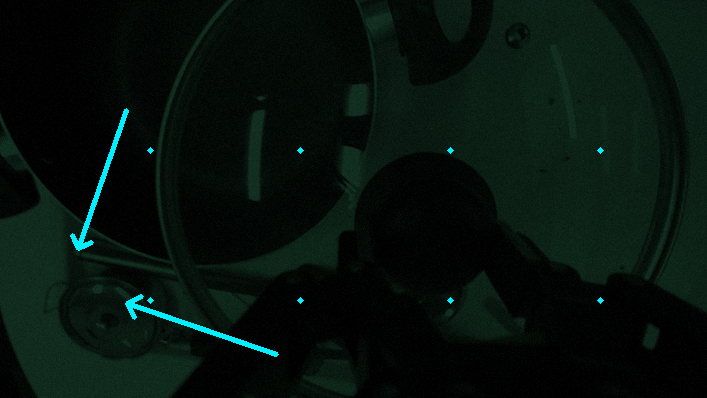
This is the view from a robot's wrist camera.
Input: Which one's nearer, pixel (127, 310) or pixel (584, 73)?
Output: pixel (584, 73)
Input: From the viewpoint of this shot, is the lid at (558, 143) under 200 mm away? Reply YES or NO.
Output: NO
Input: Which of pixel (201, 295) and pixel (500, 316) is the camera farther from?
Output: pixel (500, 316)
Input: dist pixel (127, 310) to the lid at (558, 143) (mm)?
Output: 478
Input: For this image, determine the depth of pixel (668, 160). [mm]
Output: 188
